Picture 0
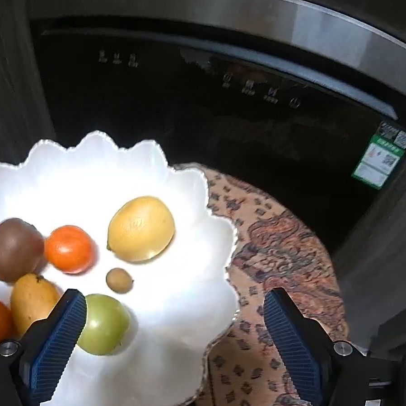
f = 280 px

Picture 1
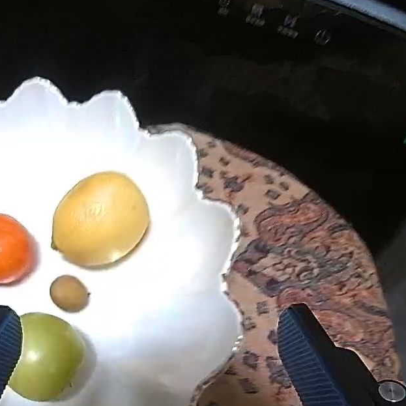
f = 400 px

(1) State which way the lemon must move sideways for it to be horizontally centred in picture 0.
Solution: right
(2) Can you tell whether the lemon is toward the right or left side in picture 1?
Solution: left
